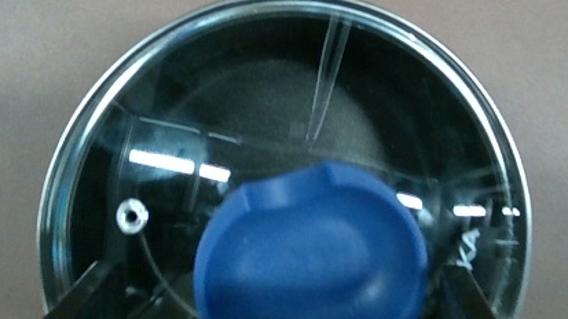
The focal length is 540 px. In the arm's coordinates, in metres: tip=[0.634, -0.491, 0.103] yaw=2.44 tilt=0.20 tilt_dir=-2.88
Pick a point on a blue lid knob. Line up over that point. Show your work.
Blue lid knob: at (312, 274)
Spot straight below the gripper: (283, 295)
Offset right in the picture ≈ 0.007 m
Offset up in the picture ≈ 0.014 m
Picture right, in the arm's axes = (cos(yaw), sin(yaw)) = (cos(2.44), sin(2.44)) = (-0.764, 0.645)
Picture up, in the arm's axes = (-sin(yaw), cos(yaw)) = (-0.645, -0.764)
Move = offset right · picture right + offset up · picture up = 0.007 · (-0.764, 0.645) + 0.014 · (-0.645, -0.764) = (-0.014, -0.006) m
New position = tip + move = (0.634, -0.491) + (-0.014, -0.006) = (0.620, -0.497) m
Length of the move = √((-0.014)² + (-0.006)²) = 0.015 m
Already lined up (within 0.02 m)? 0.015 < 0.02, so yes
